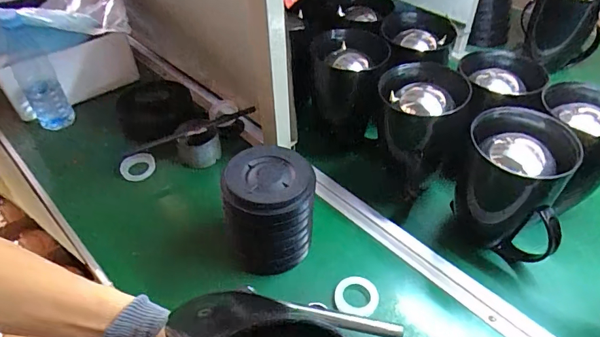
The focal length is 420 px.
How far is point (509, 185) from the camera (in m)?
0.52
